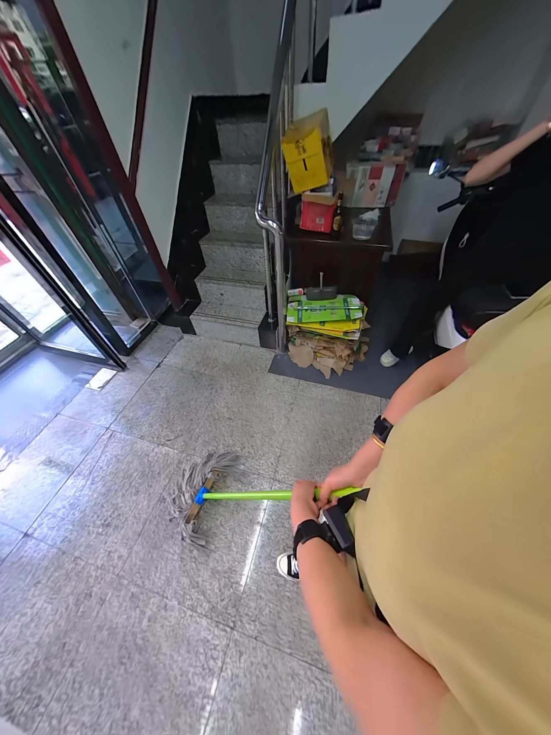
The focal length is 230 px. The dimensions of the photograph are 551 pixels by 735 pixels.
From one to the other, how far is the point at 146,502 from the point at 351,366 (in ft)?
5.29

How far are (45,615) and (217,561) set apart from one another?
75.7 centimetres

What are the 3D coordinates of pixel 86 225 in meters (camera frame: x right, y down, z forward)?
(-1.451, -1.088, 1.778)

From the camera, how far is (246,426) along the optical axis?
1.55 meters

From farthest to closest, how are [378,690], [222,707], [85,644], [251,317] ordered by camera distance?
[251,317]
[85,644]
[222,707]
[378,690]

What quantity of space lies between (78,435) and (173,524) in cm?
94.5

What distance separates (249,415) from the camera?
5.236 ft

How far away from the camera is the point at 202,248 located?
2.02m

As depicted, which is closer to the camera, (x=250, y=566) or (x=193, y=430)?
(x=250, y=566)

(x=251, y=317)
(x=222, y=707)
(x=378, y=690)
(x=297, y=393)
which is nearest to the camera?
(x=378, y=690)

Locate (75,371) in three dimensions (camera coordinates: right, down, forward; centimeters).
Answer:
(-171.6, 3.4, 199.4)

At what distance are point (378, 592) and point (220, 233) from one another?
2.40 meters

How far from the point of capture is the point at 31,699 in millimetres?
878

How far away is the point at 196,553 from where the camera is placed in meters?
1.13

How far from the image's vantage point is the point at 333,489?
0.48 metres

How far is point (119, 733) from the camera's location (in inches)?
32.17

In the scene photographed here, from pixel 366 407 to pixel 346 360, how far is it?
0.39m

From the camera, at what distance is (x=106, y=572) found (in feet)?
3.61

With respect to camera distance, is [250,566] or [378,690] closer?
[378,690]

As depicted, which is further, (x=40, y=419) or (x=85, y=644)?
(x=40, y=419)

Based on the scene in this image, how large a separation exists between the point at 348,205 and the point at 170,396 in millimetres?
2279

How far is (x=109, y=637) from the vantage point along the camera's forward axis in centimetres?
96.4

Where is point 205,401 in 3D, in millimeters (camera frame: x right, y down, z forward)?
(-510, 247, 1689)
